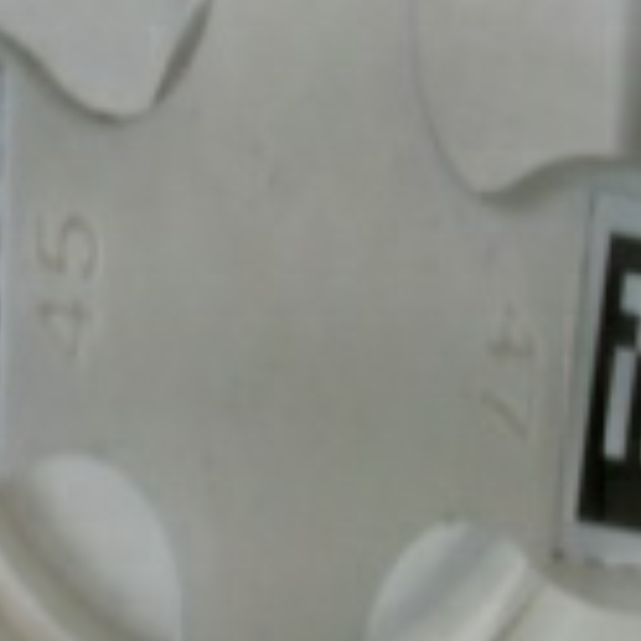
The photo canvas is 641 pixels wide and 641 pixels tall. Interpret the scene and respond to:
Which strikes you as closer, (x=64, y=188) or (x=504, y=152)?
(x=64, y=188)

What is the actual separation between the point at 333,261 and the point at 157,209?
0.019 m

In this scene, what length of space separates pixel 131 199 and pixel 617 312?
0.056 m

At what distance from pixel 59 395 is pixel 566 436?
5.8 centimetres

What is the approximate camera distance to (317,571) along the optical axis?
0.094 m

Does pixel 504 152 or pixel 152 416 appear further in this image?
pixel 504 152

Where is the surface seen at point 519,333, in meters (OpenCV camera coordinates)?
(0.023, 0.001, 0.095)

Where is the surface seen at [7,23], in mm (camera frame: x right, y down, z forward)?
(-74, -40, 193)

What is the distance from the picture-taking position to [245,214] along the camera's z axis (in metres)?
0.089

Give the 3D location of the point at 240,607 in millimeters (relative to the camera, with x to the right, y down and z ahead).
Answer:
(-9, 19, 93)

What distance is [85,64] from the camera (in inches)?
7.73

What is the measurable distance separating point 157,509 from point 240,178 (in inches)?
0.90

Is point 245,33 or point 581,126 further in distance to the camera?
point 581,126

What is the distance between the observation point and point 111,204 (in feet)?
0.283

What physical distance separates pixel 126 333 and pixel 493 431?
43 millimetres

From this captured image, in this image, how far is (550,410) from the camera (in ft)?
0.318

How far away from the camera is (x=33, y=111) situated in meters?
0.084

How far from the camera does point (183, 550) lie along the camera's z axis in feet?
0.300

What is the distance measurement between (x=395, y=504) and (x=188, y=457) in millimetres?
24

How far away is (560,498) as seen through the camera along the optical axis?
9.8 centimetres

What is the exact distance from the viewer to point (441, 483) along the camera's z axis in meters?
0.096
